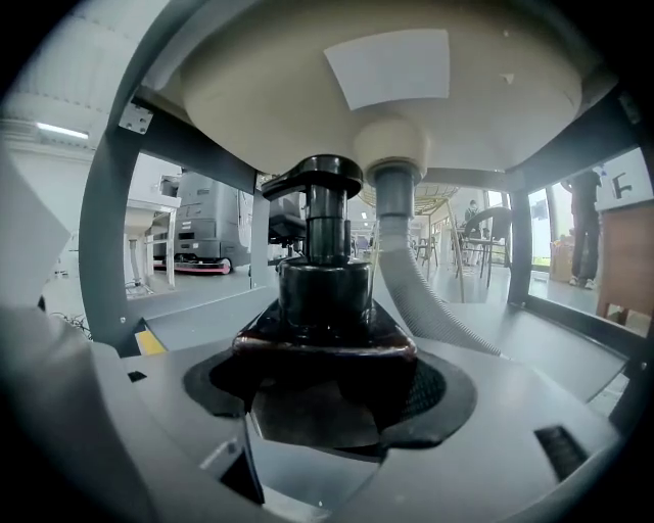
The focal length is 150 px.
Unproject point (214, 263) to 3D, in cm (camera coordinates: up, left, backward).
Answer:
(-3.4, 91.2, -109.5)

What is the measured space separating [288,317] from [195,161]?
323mm

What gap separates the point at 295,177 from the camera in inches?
3.67

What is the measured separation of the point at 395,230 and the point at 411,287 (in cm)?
5.5

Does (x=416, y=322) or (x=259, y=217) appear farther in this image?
(x=259, y=217)

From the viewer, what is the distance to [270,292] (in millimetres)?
360

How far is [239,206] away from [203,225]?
0.436m

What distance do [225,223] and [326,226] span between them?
4.722 feet

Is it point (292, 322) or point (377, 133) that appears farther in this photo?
point (377, 133)

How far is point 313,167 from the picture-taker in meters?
0.086

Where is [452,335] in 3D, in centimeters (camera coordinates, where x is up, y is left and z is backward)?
(-5.5, -9.1, -8.6)

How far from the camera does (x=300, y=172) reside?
0.089 m

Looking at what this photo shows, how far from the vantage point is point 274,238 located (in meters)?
1.223

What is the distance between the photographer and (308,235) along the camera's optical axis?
0.098 m

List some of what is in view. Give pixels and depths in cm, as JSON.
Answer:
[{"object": "dark pump bottle", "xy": [325, 291], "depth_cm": 8.2}]

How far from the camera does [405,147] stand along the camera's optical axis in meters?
0.114

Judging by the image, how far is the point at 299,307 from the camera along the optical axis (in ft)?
0.284

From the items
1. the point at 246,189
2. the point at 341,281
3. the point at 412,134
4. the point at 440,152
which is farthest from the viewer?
the point at 246,189
